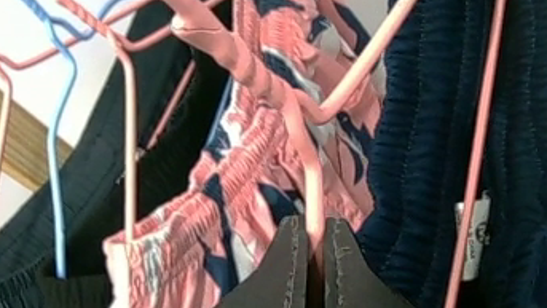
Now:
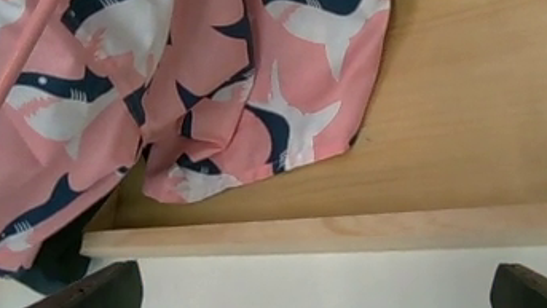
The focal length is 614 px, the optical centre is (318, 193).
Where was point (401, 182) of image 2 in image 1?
out of view
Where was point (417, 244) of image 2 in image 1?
out of view
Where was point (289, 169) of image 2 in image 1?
out of view
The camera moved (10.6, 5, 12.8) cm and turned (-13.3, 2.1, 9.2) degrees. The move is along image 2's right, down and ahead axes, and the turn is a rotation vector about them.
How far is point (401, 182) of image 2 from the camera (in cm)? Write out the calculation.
Same point in image 1: out of view, so can't triangulate
Estimated depth ~ 48.8 cm
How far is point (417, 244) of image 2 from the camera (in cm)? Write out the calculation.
Same point in image 1: out of view, so can't triangulate
Estimated depth ~ 45.8 cm
